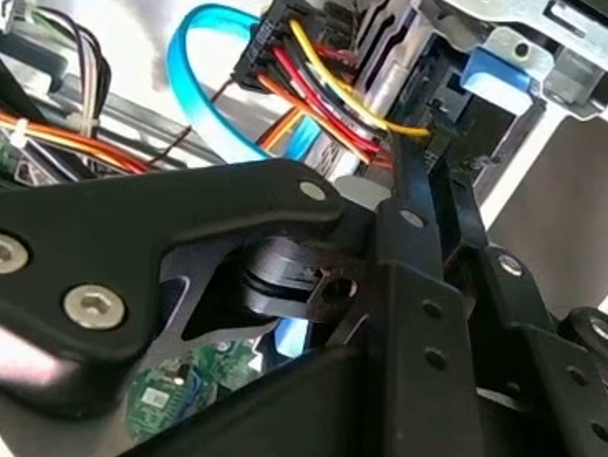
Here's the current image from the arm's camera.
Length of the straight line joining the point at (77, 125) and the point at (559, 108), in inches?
My estimate is 7.1in.

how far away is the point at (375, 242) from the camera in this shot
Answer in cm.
Depth: 11.0cm.

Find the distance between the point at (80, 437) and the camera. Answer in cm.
Roughly 7.1cm from the viewpoint.

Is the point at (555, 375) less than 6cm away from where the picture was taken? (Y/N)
N.

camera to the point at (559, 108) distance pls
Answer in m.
It's about 0.157m away.

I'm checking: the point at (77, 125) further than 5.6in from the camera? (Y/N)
Y.

